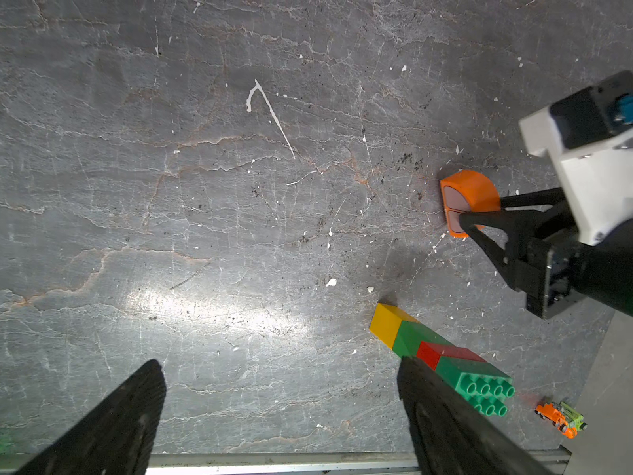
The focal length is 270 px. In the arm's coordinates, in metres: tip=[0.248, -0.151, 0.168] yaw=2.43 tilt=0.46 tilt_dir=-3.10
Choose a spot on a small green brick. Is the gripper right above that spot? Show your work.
Small green brick: pixel (415, 333)
Spot straight below the gripper: (224, 260)
Error right in the picture: about 0.167 m
Error up in the picture: about -0.067 m
Picture right, in the arm's axes = (cos(yaw), sin(yaw)) = (cos(2.43), sin(2.43)) = (-0.757, 0.653)
Picture up, in the arm's axes = (-sin(yaw), cos(yaw)) = (-0.653, -0.757)
Move = error right * picture right + error up * picture up = 0.167 * (-0.757, 0.653) + (-0.067) * (-0.653, -0.757) = (-0.083, 0.160) m
New position = tip + move = (0.248, -0.151) + (-0.083, 0.160) = (0.165, 0.009) m
Distance to move = sqrt((-0.083)^2 + 0.160^2) = 0.180 m
Lined up (within 0.02 m)? 0.180 >= 0.02, so no
